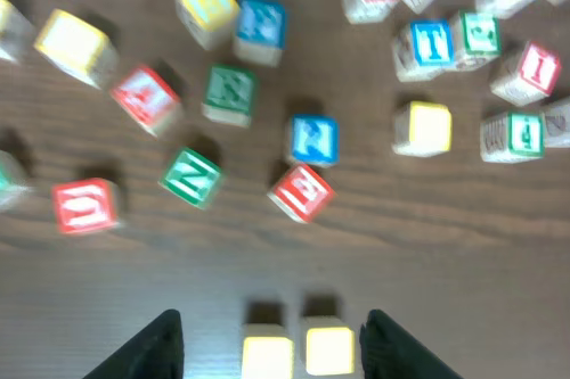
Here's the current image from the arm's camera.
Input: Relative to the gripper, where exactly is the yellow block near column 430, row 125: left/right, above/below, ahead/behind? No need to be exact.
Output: 12 cm right, then 0 cm up, then 19 cm forward.
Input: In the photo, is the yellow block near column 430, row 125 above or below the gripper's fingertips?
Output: Above.
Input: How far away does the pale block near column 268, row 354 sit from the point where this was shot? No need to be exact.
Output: 24 cm.
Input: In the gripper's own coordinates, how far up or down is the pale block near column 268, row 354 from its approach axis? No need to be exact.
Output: 12 cm down.
